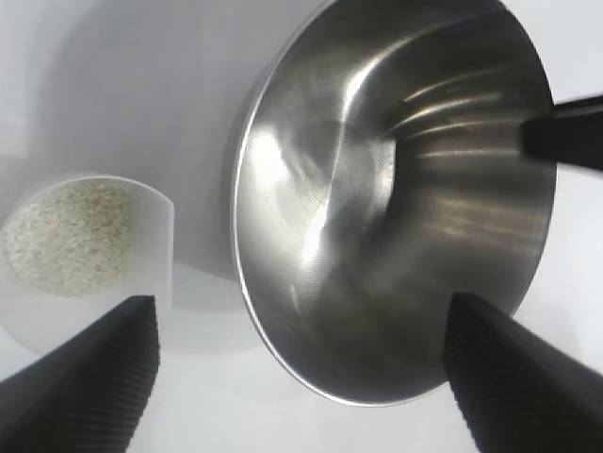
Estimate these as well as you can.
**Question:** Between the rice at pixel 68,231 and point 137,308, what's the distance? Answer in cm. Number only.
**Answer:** 16.8

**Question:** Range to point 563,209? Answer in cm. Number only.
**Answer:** 45.7

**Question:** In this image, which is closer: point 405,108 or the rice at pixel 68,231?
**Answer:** rice at pixel 68,231

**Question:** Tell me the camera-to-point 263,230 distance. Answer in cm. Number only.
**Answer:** 30.5

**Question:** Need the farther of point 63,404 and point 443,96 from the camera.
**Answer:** point 443,96

